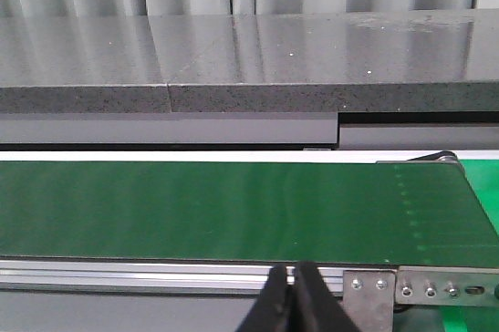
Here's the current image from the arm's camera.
The lateral correction needed for the bolted metal bracket seen at (368, 289) is to the right.
Looking down the gripper's axis, the fingertips are behind the bolted metal bracket seen at (368, 289) by 15.0 centimeters.
